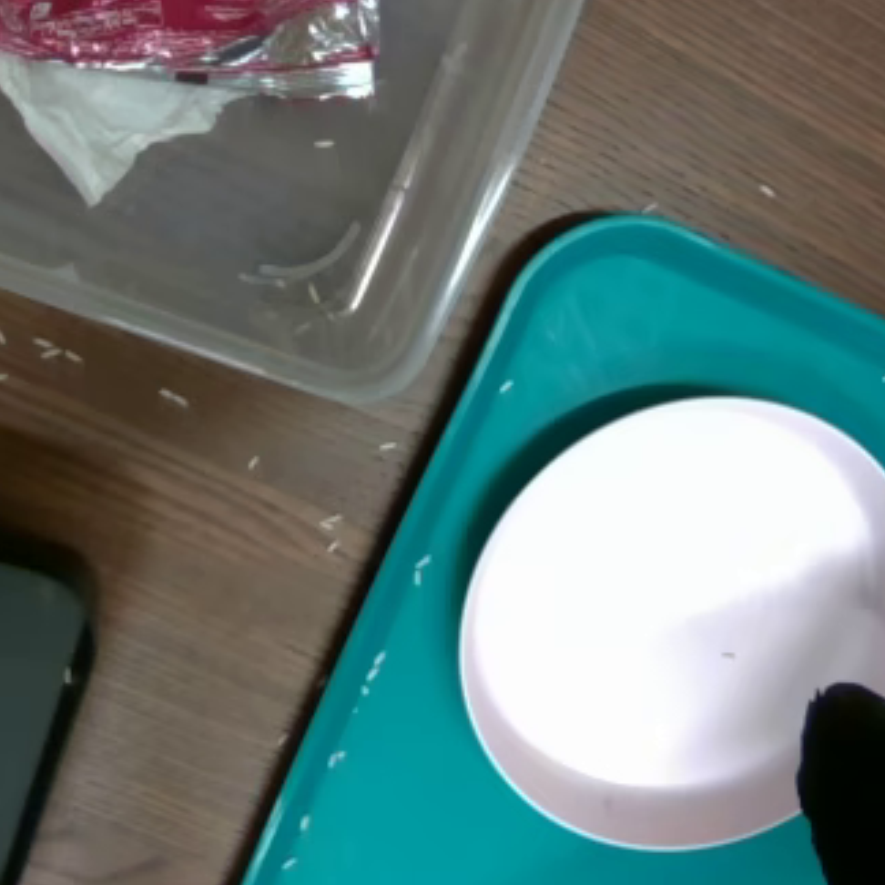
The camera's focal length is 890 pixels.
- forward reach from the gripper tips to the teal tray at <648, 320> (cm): 24
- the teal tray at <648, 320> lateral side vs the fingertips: right
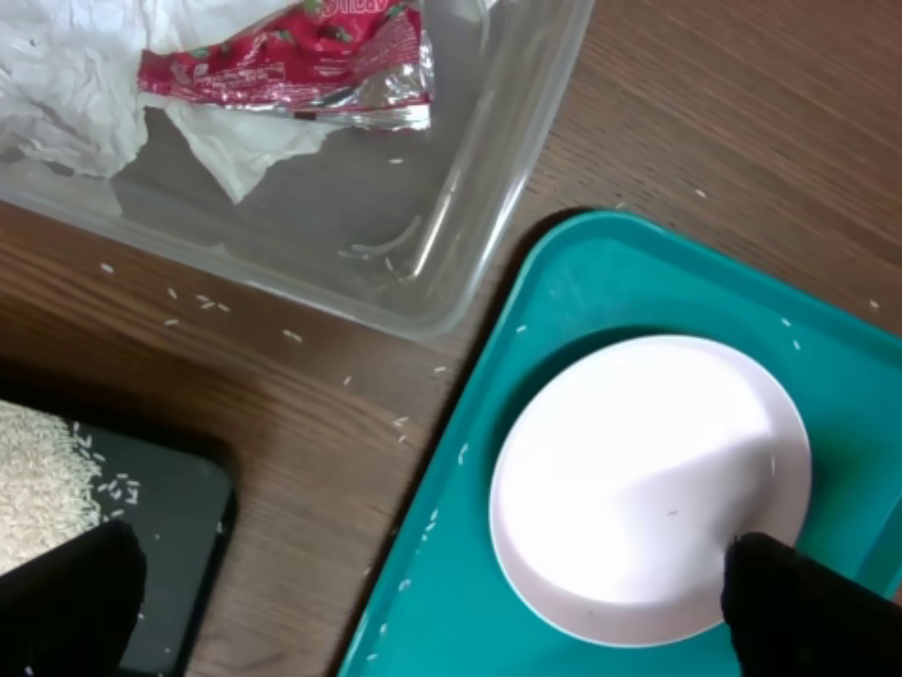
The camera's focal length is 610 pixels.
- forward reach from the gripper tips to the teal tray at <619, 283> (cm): 24
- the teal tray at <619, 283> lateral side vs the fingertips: right
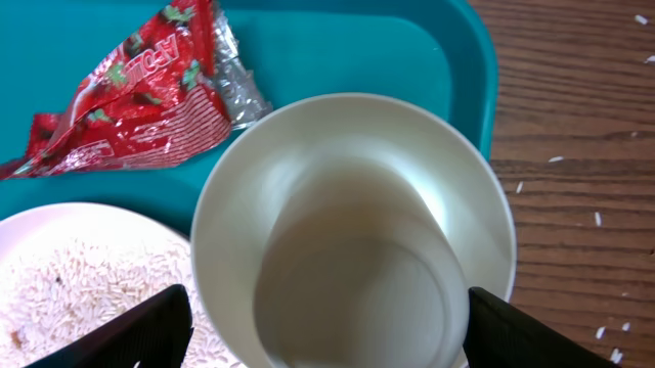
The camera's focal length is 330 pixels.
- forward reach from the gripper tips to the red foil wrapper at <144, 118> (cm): 7
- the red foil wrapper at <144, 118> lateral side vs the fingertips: left
